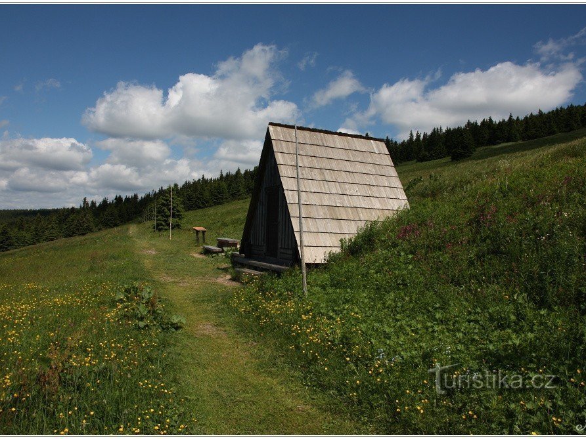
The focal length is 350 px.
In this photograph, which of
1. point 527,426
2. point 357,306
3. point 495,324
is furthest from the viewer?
point 357,306

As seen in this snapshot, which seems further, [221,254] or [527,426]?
[221,254]

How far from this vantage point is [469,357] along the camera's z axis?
17.7 ft

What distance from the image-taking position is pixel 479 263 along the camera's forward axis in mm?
8302

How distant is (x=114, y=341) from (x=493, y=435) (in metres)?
6.13

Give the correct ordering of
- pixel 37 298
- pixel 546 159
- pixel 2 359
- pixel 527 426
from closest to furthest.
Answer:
pixel 527 426, pixel 2 359, pixel 37 298, pixel 546 159

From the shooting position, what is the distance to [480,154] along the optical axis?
6287 cm

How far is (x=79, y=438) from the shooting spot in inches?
153

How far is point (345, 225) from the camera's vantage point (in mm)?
12611

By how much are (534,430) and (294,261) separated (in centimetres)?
922

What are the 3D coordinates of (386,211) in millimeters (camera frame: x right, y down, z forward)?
(3784, -322, 14093)

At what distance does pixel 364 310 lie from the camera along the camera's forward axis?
25.2ft

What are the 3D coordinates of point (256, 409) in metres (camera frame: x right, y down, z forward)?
(-0.53, 2.73, 4.93)

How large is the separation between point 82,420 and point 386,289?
6.60 meters

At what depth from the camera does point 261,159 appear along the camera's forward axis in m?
15.8

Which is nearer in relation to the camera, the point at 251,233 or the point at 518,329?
the point at 518,329

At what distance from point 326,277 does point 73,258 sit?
56.9 feet

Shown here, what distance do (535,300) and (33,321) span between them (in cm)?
1011

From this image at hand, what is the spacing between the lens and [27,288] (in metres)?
10.9

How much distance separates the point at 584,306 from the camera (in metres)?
6.02

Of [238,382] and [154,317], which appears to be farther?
[154,317]

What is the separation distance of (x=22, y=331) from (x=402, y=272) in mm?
8395

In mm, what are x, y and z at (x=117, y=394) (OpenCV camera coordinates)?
(-2401, 2384, 4660)
